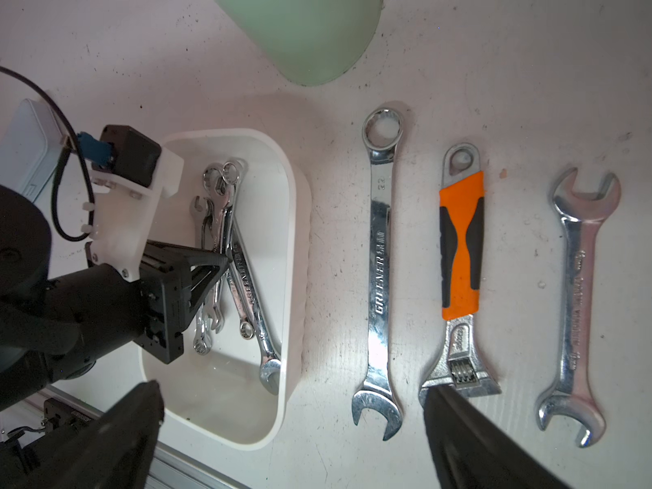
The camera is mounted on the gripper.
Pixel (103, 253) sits 18.8 cm from the camera.
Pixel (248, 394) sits 28.1 cm from the camera.
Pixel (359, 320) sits 25.5 cm from the camera.
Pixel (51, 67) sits 37.8 cm from the camera.
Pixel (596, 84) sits 19.5 cm from the camera.
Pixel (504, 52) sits 20.9 cm from the camera.
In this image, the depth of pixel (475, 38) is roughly 21.3 cm.
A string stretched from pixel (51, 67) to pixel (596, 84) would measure 64.0 cm.
